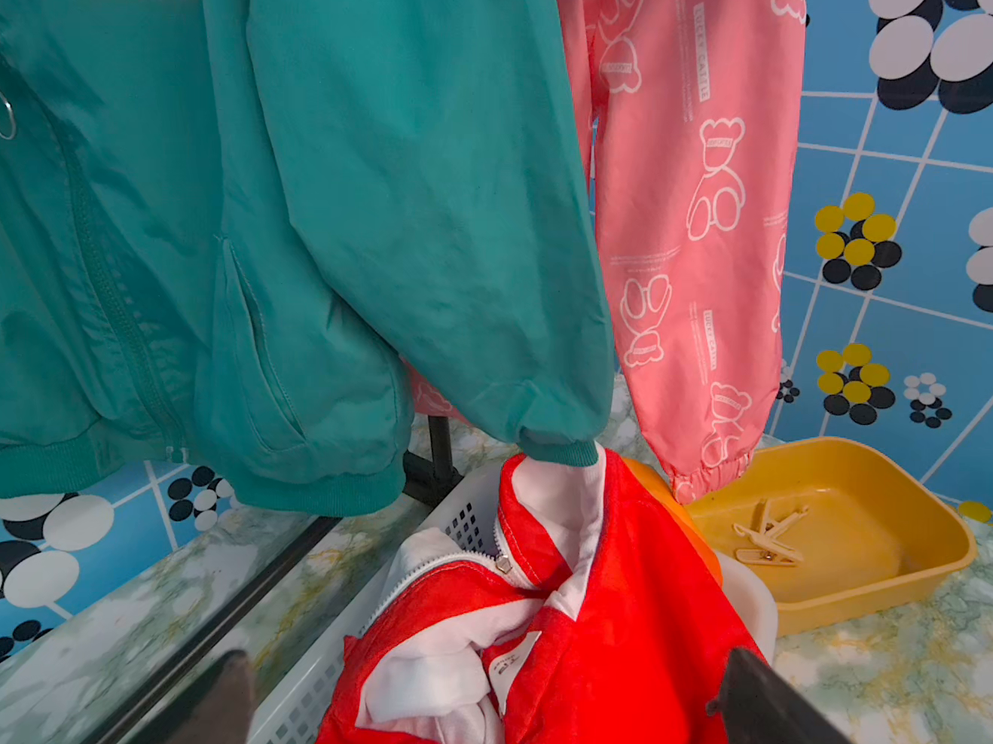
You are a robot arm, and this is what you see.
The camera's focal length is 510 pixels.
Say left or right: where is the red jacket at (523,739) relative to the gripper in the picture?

Right

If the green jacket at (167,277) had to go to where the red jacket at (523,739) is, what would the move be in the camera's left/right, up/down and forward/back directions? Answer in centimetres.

Right 18.7 cm, down 23.8 cm, forward 2.0 cm

